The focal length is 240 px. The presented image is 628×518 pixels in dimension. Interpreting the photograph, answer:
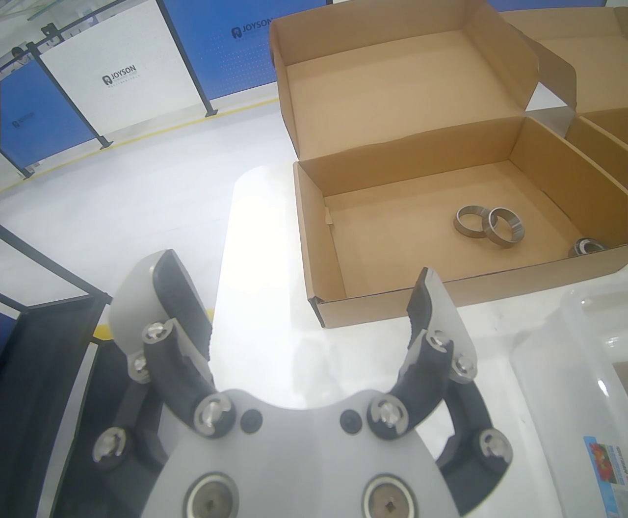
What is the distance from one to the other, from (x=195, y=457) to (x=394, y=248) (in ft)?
0.910

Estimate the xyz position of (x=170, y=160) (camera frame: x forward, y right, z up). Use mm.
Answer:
(2143, -1248, 918)

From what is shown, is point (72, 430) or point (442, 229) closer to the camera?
point (442, 229)

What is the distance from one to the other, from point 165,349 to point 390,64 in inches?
18.27

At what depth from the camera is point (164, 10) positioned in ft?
6.174

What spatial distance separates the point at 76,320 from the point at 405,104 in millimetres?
1043

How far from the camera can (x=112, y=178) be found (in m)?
2.183

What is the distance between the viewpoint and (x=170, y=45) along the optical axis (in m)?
2.113

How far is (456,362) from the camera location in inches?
3.15

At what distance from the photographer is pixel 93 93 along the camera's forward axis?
234.8 cm

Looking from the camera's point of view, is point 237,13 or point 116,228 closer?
point 116,228

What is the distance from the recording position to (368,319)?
0.235 metres

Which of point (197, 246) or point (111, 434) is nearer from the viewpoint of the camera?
point (111, 434)

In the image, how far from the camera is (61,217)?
197.9cm

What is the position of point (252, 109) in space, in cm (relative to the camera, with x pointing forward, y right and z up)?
(247.9, -56.4, 161.2)

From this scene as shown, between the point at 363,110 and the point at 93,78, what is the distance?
134.93 inches

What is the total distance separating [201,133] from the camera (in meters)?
2.378
